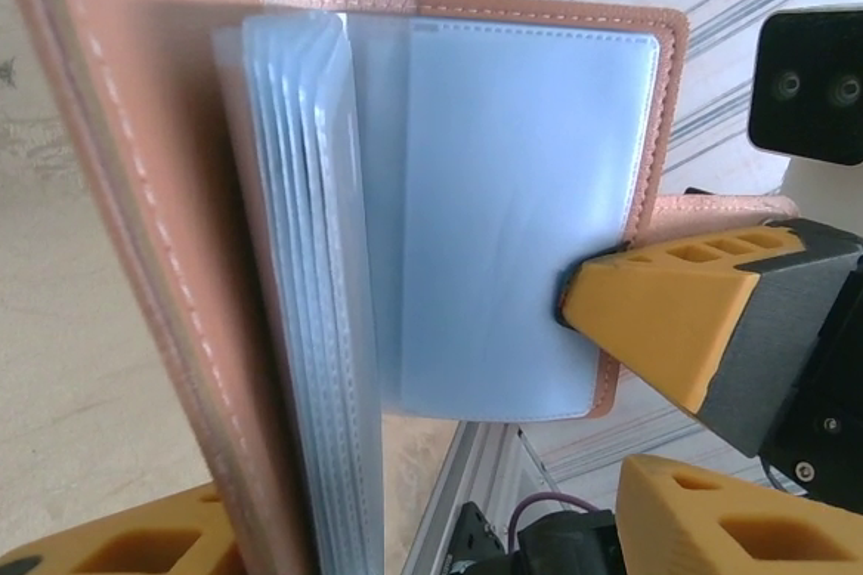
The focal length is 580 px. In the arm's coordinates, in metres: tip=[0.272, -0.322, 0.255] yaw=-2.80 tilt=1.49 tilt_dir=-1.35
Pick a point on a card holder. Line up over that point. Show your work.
Card holder: at (130, 218)
Where the gripper would land: below the picture
Error right in the picture ≈ -0.064 m
Error up in the picture ≈ -0.019 m, ignoring height (the point only appears above the landing spot because of the viewpoint)
Picture right, in the arm's axes = (cos(yaw), sin(yaw)) = (cos(-2.80), sin(-2.80)) = (-0.942, -0.335)
Picture up, in the arm's axes = (-sin(yaw), cos(yaw)) = (0.335, -0.942)
Move = error right · picture right + error up · picture up = -0.064 · (-0.942, -0.335) + (-0.019) · (0.335, -0.942) = (0.054, 0.039) m
New position = tip + move = (0.272, -0.322) + (0.054, 0.039) = (0.326, -0.283) m
Distance to move = √(0.054² + 0.039²) = 0.067 m
Lined up before the move (within 0.02 m)? 0.067 ≥ 0.02, so no
